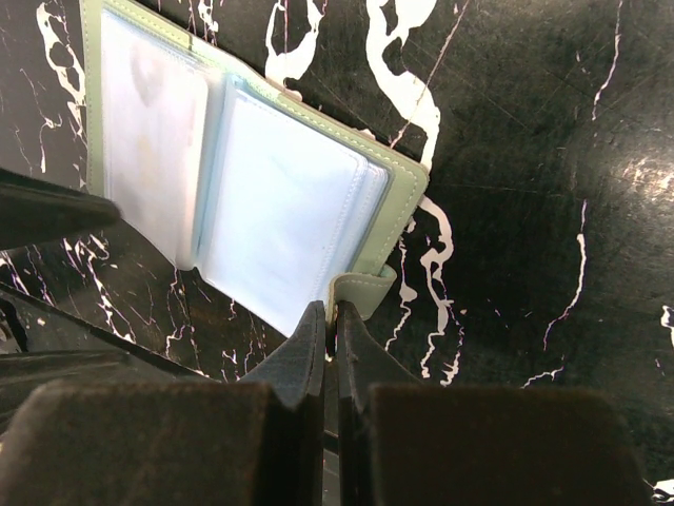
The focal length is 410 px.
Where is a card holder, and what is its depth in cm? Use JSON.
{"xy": [256, 192], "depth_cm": 15.9}
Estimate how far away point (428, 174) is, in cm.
13.5
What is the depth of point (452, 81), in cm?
11.9
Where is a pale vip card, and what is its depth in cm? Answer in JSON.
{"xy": [155, 94], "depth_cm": 16.2}
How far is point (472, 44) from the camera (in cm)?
11.3
